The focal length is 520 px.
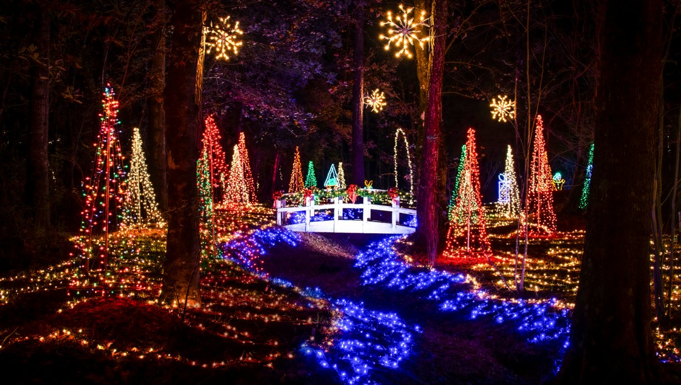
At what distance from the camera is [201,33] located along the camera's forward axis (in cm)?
628

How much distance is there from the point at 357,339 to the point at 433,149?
280 inches

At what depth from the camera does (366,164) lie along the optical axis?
4384 centimetres

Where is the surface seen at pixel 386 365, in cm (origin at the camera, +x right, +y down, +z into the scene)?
(48, 182, 546)

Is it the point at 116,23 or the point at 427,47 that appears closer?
the point at 116,23

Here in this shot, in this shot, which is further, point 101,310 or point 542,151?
point 542,151

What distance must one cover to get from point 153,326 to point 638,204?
4.59m

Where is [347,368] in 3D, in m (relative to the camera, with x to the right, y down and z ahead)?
(0.07, 1.73, 5.11)

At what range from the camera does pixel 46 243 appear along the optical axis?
10.6 meters

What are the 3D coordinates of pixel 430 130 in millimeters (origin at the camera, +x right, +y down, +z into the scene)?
(2129, -1457, 12297)

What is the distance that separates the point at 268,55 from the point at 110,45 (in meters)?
4.96

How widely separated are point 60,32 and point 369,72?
59.7 feet

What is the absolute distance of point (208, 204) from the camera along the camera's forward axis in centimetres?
967

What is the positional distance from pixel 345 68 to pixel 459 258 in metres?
14.5

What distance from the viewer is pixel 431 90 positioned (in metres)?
12.2

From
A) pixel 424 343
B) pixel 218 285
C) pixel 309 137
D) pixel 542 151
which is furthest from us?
pixel 309 137

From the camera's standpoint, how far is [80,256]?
830 cm

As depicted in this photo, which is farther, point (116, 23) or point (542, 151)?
point (542, 151)

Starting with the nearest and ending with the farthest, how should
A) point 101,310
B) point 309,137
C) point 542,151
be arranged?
point 101,310
point 542,151
point 309,137

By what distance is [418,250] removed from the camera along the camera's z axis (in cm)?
1275

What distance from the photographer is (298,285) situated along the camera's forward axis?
10953 mm

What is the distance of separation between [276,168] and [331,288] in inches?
807

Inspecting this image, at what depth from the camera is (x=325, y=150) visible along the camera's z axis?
3666cm
